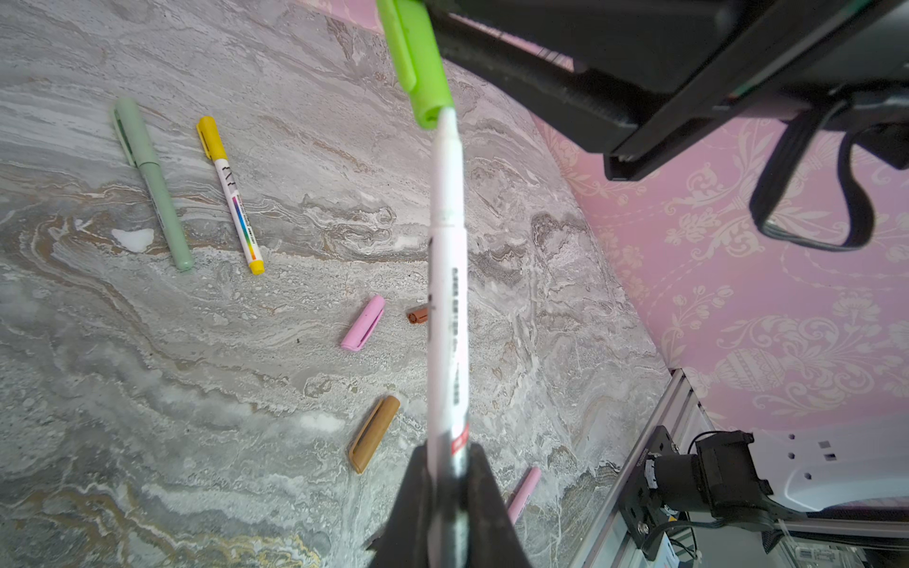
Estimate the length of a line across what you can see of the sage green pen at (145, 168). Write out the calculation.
True size ~ 13.8 cm
Endpoints: (119, 98), (184, 270)
Size in pixels = sqrt((184 - 119)**2 + (270 - 98)**2) = 184 px
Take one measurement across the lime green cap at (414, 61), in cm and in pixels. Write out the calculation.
True size ~ 1.2 cm
Endpoints: (394, 67), (439, 54)
Size in pixels = sqrt((439 - 394)**2 + (67 - 54)**2) = 47 px
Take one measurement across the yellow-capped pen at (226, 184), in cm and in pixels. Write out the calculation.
True size ~ 14.1 cm
Endpoints: (203, 117), (257, 274)
Size in pixels = sqrt((257 - 203)**2 + (274 - 117)**2) = 166 px
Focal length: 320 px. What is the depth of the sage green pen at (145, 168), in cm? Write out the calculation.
Depth = focal length * true size / size in pixels = 320 * 13.8 / 184 = 24.0 cm
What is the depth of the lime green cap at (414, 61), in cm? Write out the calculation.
Depth = focal length * true size / size in pixels = 320 * 1.2 / 47 = 8.2 cm
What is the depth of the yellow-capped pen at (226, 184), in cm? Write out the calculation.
Depth = focal length * true size / size in pixels = 320 * 14.1 / 166 = 27.2 cm
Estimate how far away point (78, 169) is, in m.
0.220
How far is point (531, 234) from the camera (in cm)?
54.8
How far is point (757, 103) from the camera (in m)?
0.088
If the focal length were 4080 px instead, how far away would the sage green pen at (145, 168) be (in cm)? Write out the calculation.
Depth = focal length * true size / size in pixels = 4080 * 13.8 / 184 = 306.0 cm
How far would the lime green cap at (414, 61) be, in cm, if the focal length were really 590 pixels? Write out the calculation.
Depth = focal length * true size / size in pixels = 590 * 1.2 / 47 = 15.1 cm
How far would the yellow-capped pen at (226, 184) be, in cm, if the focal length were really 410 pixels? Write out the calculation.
Depth = focal length * true size / size in pixels = 410 * 14.1 / 166 = 34.8 cm
